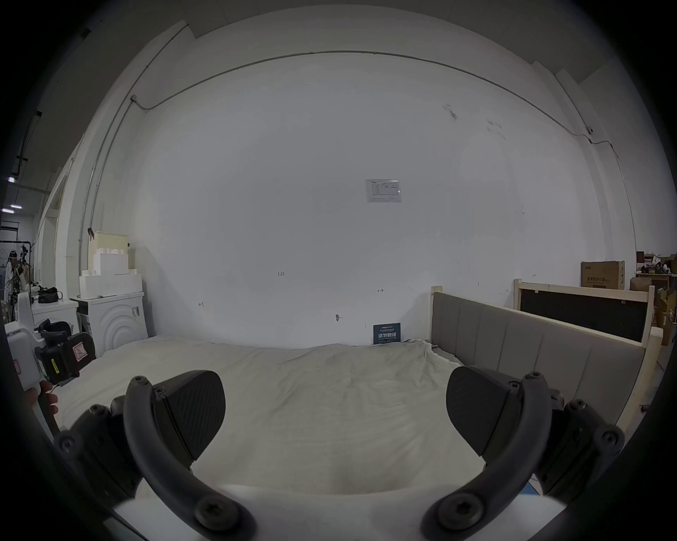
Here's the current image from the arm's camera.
farther one between the surface at x=303, y=432 and the surface at x=433, y=161: the surface at x=433, y=161
Distance (the surface at x=275, y=141, the surface at x=282, y=214): 0.6 metres
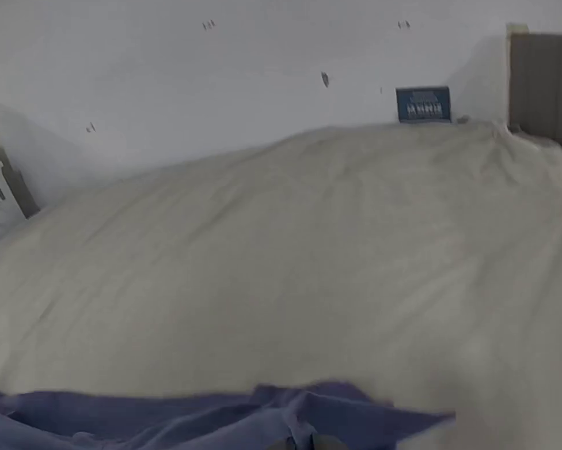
Distance (the surface at x=98, y=237, the surface at x=158, y=400): 0.6 metres
